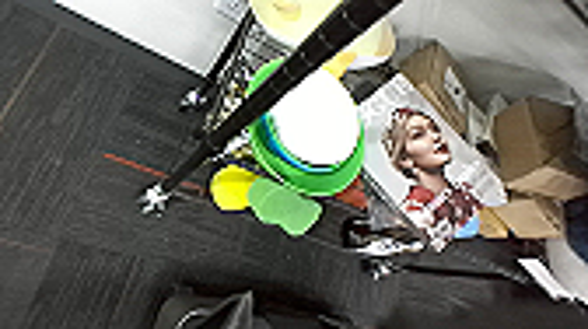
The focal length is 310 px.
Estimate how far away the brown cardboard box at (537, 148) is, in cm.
60.4
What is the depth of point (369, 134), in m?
0.537
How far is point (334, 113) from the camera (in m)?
0.478
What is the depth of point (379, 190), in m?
0.529
